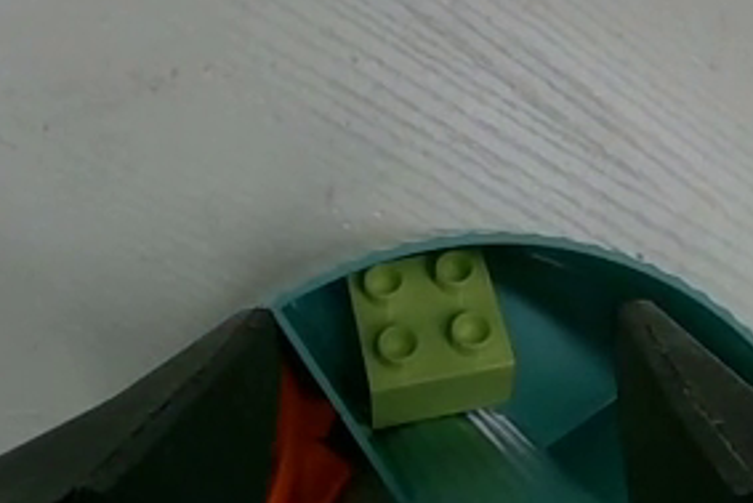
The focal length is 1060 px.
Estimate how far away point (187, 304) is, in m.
0.270
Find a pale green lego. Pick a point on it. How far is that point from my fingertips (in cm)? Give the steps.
Where the fingertips would meet: pixel (447, 330), depth ≈ 14.9 cm
Pale green lego: pixel (429, 318), depth ≈ 23.1 cm
Forward = object depth - fingertip depth = 23.1 - 14.9 = 8.2 cm
Right of the fingertips ≈ -0.7 cm
Down from the fingertips ≈ 0.8 cm
Total distance = sqrt(forward^2 + right^2 + down^2) = sqrt(8.2^2 + (-0.7)^2 + 0.8^2) = 8.3 cm
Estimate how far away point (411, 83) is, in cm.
28.2
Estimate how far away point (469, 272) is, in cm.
23.5
